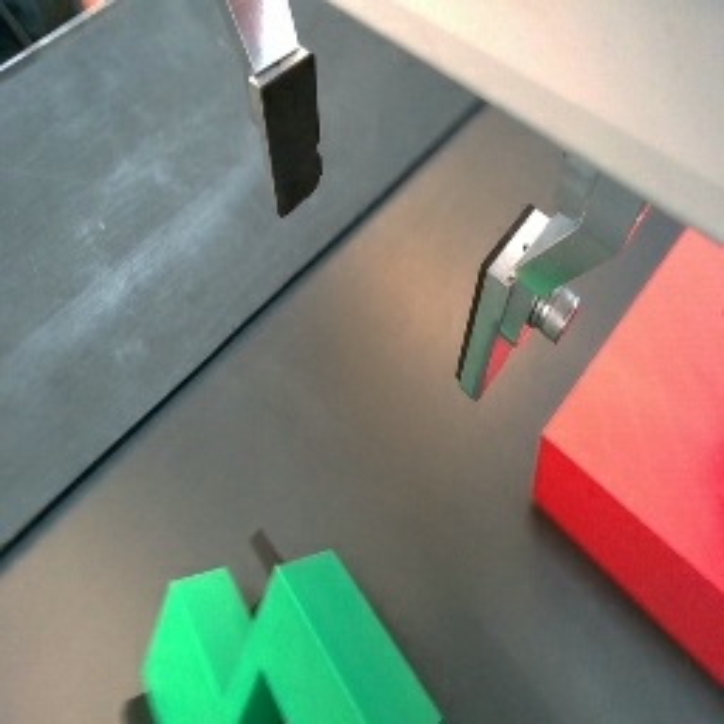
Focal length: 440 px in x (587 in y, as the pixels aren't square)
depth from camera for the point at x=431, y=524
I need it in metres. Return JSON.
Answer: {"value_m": 0.249}
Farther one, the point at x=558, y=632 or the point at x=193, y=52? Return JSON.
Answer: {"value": "point at x=193, y=52"}
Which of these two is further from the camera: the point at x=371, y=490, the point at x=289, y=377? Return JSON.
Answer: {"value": "point at x=289, y=377"}
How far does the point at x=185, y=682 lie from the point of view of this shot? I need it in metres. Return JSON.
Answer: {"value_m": 0.188}
